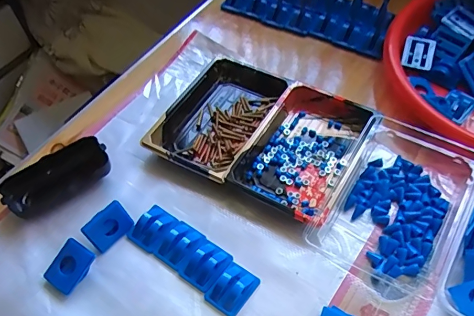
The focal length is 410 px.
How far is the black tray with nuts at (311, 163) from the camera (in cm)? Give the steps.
Edges: (331, 95), (272, 205)
Actual size ≈ 13.2 cm
Size in the image = √((331 - 272)² + (205 - 95)²) = 125 px
Depth = focal length · actual size / size in the image = 410 · 13.2 / 125 = 43.3 cm
